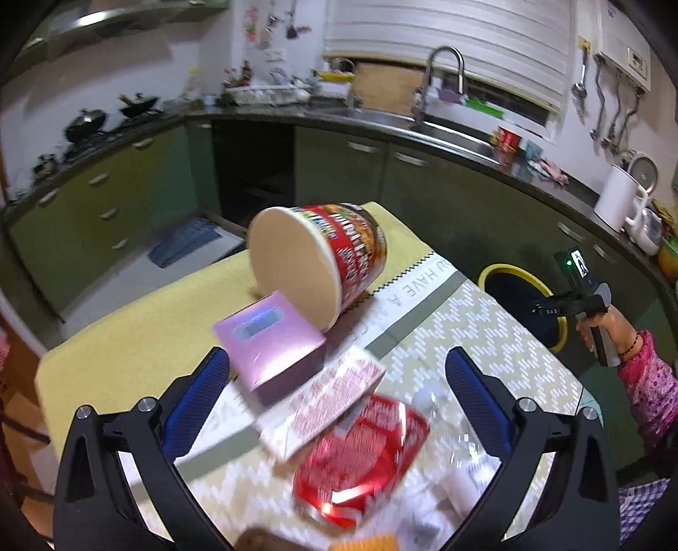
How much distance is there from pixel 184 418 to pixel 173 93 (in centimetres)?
232.6

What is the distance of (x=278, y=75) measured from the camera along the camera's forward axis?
1279 mm

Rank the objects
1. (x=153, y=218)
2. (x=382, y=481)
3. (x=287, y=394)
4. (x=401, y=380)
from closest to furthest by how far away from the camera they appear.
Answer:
(x=382, y=481) → (x=287, y=394) → (x=401, y=380) → (x=153, y=218)

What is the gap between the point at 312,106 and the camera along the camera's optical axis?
1.11m

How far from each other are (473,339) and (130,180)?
1664 millimetres

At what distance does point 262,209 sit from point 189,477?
1313 millimetres

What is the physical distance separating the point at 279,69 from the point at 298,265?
1721 millimetres

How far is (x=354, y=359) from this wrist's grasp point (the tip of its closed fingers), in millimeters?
88

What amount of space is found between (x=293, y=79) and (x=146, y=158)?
3.244 feet

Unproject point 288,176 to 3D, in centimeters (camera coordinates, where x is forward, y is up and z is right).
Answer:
(110.1, 45.4, -21.6)

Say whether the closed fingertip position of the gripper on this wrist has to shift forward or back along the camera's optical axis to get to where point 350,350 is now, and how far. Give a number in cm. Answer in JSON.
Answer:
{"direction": "forward", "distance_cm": 8.6}

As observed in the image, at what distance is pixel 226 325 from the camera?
219 mm

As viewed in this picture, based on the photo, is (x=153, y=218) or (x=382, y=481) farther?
(x=153, y=218)

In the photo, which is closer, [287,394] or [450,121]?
[287,394]

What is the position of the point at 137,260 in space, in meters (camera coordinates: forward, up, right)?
(1.321, 0.109, -1.289)

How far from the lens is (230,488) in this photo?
0.16 m

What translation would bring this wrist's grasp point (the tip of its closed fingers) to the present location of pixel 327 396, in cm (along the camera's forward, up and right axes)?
(5.4, -5.6, -0.7)

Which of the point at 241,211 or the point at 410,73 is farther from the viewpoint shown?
the point at 241,211

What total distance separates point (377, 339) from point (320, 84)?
61.39 inches

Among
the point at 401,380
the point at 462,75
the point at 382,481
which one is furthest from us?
the point at 462,75

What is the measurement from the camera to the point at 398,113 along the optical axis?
3.604 ft

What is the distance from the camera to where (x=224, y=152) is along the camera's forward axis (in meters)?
1.20

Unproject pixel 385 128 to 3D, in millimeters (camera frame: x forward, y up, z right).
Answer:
(781, 512, 167)

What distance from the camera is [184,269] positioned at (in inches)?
53.24

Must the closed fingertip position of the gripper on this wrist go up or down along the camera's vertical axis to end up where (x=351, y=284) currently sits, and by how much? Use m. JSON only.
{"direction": "up", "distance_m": 0.029}

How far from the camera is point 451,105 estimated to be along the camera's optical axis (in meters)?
1.01

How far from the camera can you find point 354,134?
83.1 cm
